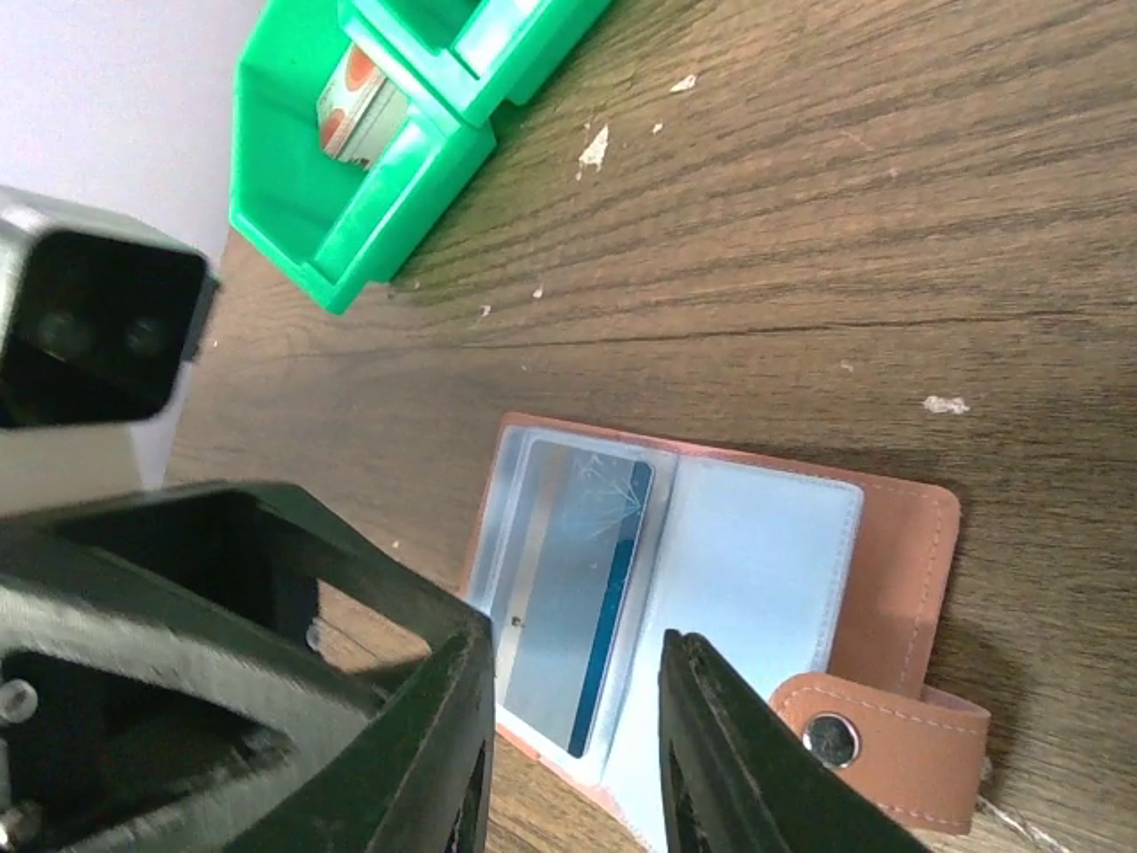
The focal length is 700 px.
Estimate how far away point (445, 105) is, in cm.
27.5
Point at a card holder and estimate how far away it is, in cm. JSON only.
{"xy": [871, 537], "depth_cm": 15.5}
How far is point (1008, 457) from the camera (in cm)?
14.2
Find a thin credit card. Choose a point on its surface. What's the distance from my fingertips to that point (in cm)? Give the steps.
Where the fingertips would meet: at (576, 676), depth ≈ 9.5 cm
Thin credit card: at (571, 551), depth ≈ 21.3 cm
Ahead = object depth − fingertip depth = 21.3 − 9.5 = 11.8 cm
Right of the fingertips ≈ 0.0 cm
Down from the fingertips ≈ 0.4 cm
Total distance = √(ahead² + right² + down²) = √(11.8² + 0.0² + 0.4²) = 11.8 cm
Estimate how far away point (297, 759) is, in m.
0.111
